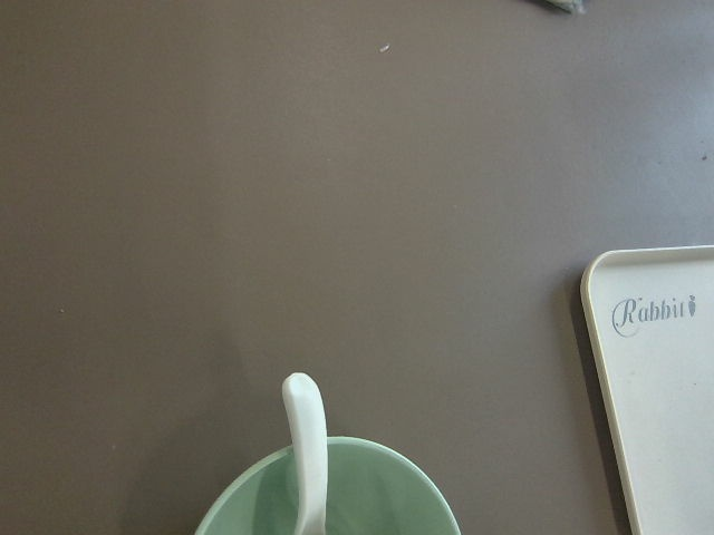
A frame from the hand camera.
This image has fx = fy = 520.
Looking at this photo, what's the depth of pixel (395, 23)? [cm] 38.5
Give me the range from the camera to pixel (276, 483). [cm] 25.3
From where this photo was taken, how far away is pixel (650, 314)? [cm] 39.2
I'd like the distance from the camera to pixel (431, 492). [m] 0.252
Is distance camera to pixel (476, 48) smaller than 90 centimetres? Yes
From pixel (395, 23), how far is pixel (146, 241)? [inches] 9.5
